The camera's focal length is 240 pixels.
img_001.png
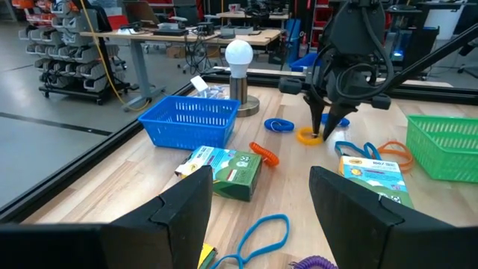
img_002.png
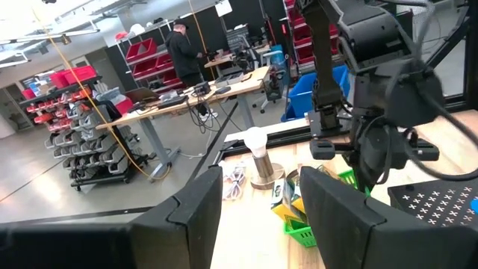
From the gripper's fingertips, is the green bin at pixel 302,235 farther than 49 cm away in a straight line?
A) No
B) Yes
A
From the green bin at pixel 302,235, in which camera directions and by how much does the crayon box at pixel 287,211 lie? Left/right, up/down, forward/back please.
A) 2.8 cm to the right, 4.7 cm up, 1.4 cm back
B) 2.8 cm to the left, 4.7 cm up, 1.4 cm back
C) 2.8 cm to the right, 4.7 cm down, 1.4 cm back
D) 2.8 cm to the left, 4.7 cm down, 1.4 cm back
B
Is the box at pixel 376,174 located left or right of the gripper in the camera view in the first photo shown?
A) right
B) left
A
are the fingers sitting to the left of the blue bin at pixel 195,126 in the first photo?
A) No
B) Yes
A
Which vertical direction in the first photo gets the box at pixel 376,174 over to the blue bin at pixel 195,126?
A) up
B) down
A
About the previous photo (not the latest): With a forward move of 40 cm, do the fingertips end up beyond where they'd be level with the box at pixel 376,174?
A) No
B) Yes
B
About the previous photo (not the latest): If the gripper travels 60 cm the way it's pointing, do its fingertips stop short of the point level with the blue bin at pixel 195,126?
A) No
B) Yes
A
